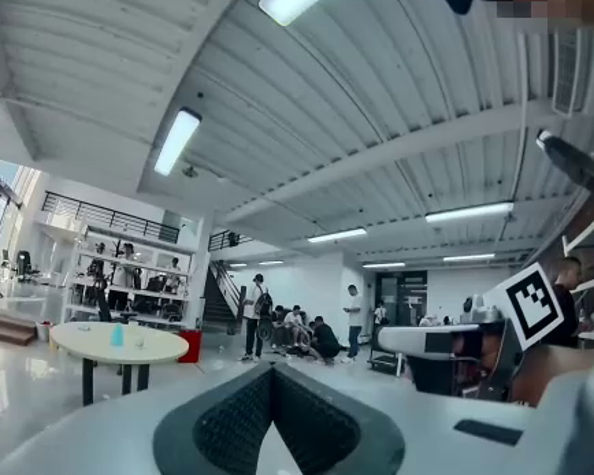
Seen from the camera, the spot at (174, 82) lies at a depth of 4 ft.
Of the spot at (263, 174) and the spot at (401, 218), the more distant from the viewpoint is the spot at (401, 218).
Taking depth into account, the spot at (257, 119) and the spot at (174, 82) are 3 ft apart.
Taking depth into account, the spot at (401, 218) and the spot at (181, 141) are 12 ft apart.
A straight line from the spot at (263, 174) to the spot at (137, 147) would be 6 ft long.
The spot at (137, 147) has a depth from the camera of 7 ft.
